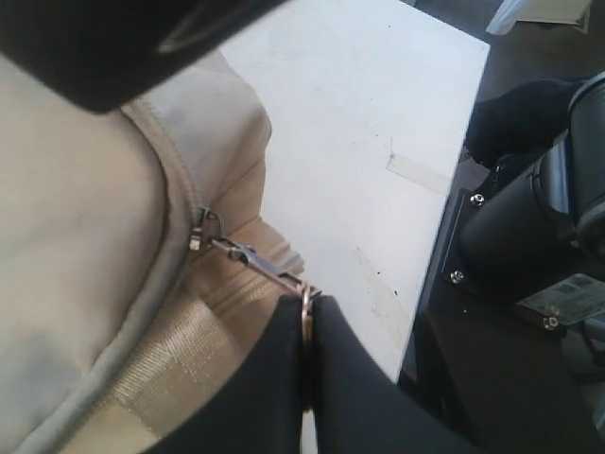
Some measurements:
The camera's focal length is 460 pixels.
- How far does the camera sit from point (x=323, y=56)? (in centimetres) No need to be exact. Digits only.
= 42
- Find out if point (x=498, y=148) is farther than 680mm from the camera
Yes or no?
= yes
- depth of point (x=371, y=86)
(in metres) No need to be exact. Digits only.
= 0.41
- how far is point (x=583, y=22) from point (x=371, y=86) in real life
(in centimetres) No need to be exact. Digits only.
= 217
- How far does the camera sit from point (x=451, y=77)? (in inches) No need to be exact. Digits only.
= 18
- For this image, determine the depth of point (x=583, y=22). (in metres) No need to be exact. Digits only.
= 2.08
